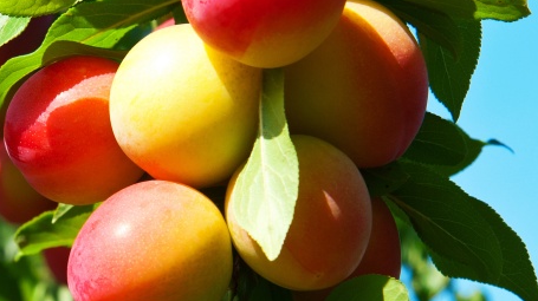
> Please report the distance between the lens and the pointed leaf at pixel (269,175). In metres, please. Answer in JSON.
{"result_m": 0.376}
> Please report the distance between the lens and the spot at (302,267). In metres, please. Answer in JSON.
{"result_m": 0.387}
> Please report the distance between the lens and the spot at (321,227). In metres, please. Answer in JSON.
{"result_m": 0.384}
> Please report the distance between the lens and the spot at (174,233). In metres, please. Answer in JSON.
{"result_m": 0.390}
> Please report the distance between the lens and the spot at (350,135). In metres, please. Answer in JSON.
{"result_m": 0.400}
